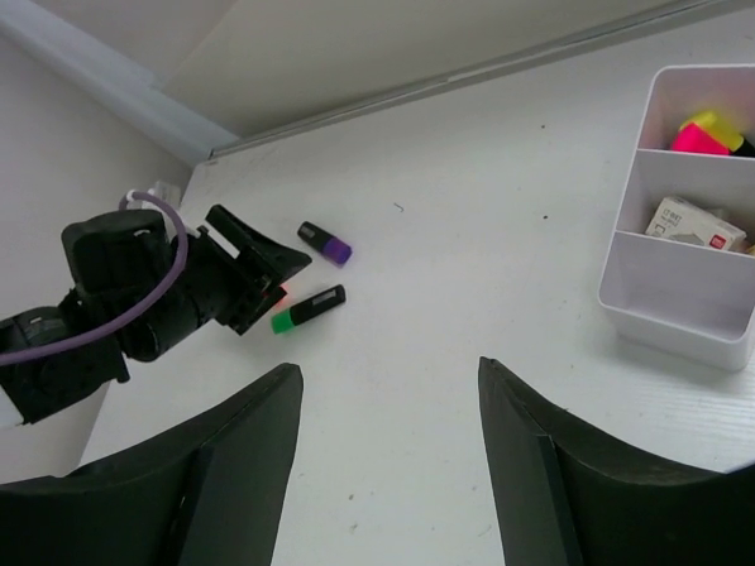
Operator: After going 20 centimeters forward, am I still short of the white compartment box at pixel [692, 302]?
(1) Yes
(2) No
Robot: 2
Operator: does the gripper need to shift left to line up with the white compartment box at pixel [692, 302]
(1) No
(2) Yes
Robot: 1
